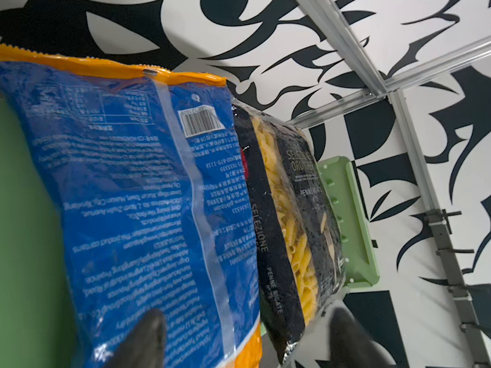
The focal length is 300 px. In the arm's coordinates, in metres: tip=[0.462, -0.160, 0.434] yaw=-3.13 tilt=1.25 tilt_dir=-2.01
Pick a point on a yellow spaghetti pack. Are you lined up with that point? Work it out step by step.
Yellow spaghetti pack: pixel (299, 248)
Going straight down, the gripper lands at: (46, 344)
Gap right in the image ≈ 0.214 m
Gap up in the image ≈ 0.090 m
Image right, in the arm's axes = (cos(yaw), sin(yaw)) = (cos(-3.13), sin(-3.13)) = (-1.000, -0.012)
Image up, in the arm's axes = (-sin(yaw), cos(yaw)) = (0.012, -1.000)
Move = gap right * image right + gap up * image up = 0.214 * (-1.000, -0.012) + 0.090 * (0.012, -1.000) = (-0.213, -0.093) m
New position = tip + move = (0.462, -0.160) + (-0.213, -0.093) = (0.249, -0.253) m
Length of the move = sqrt((-0.213)^2 + (-0.093)^2) = 0.232 m
Lined up (within 0.02 m)? 0.232 >= 0.02, so no
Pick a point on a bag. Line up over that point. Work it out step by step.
Bag: pixel (131, 134)
Going straight down, the gripper lands at: (46, 344)
Gap right in the image ≈ -0.007 m, ignoring height (the point only appears right of the landing spot because of the viewpoint)
Gap up in the image ≈ 0.106 m
Image right, in the arm's axes = (cos(yaw), sin(yaw)) = (cos(-3.13), sin(-3.13)) = (-1.000, -0.012)
Image up, in the arm's axes = (-sin(yaw), cos(yaw)) = (0.012, -1.000)
Move = gap right * image right + gap up * image up = -0.007 * (-1.000, -0.012) + 0.106 * (0.012, -1.000) = (0.008, -0.106) m
New position = tip + move = (0.462, -0.160) + (0.008, -0.106) = (0.470, -0.266) m
Length of the move = sqrt(0.008^2 + (-0.106)^2) = 0.106 m
Lined up before moving (within 0.02 m)? 0.106 >= 0.02, so no
